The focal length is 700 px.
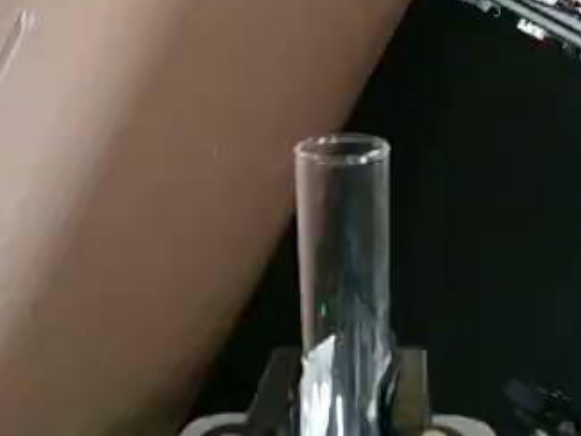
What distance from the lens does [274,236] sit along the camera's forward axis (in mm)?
1384

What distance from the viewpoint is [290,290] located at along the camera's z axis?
145.0 cm

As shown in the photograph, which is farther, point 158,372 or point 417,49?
point 417,49

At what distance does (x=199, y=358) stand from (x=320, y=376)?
1290 millimetres

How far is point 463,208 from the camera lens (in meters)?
1.323

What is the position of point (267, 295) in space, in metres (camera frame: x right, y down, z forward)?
(-0.044, 0.158, 1.468)

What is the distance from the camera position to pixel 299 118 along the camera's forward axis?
110.2 centimetres

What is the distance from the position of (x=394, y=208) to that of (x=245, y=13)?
71.0 centimetres

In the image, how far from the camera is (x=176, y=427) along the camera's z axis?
5.060 ft

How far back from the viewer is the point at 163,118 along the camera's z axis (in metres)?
0.710

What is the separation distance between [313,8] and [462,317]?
2.378 feet

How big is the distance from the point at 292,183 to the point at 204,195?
14.88 inches

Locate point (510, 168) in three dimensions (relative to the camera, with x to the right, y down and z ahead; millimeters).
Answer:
(420, -93, 1285)

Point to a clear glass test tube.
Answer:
(344, 293)

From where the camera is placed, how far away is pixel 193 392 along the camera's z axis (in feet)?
4.934

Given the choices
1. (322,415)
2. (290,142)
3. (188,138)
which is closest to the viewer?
(322,415)

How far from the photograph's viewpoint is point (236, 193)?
1.039 m

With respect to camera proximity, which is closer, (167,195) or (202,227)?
(167,195)
